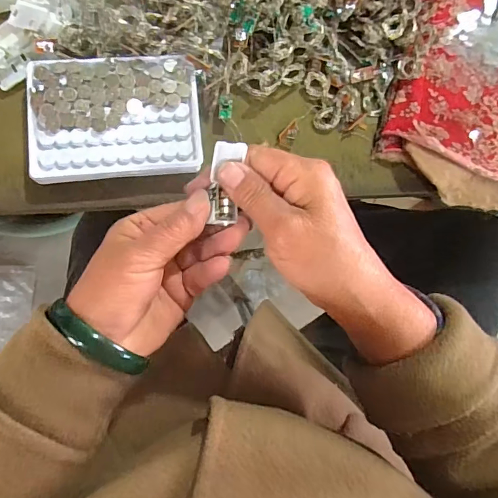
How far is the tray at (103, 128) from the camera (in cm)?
32.5
